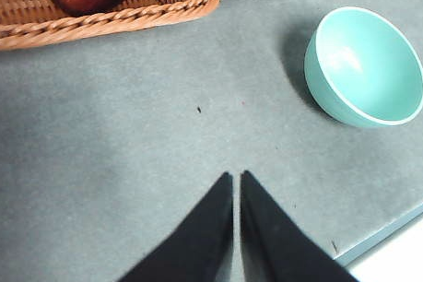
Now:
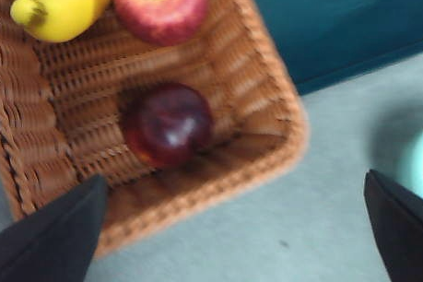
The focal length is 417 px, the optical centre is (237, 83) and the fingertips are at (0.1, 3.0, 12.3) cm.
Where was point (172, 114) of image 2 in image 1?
out of view
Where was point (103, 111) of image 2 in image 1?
out of view
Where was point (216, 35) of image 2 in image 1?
out of view
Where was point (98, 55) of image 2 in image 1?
out of view
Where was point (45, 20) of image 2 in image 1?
out of view
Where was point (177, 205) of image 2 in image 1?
[94, 20]
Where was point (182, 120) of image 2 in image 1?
out of view
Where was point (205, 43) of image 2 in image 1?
out of view
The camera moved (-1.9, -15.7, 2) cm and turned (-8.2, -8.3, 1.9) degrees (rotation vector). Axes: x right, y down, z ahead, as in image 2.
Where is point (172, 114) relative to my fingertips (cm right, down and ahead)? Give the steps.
Match in image 1: out of view, so can't triangulate
Estimated depth: about 27.3 cm
Right of the camera = (x - centre x) * depth / focal length = (172 - 237) * 27.3 / 417 = -4.3 cm
Down from the camera = (y - centre y) * depth / focal length = (114 - 83) * 27.3 / 417 = 2.0 cm
From the fingertips = (right, down, depth) - fingertips = (-4.3, 2.0, 27.3) - (0.1, 3.0, 12.3) = (-4.4, -1.0, 15.0) cm
Between the fingers? no
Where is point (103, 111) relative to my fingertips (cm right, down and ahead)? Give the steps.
Match in image 1: out of view, so can't triangulate
Estimated depth: about 32.2 cm
Right of the camera = (x - centre x) * depth / focal length = (103 - 237) * 32.2 / 417 = -10.3 cm
Down from the camera = (y - centre y) * depth / focal length = (111 - 83) * 32.2 / 417 = 2.2 cm
From the fingertips = (right, down, depth) - fingertips = (-10.3, 2.2, 32.2) - (0.1, 3.0, 12.3) = (-10.4, -0.8, 19.9) cm
Between the fingers? no
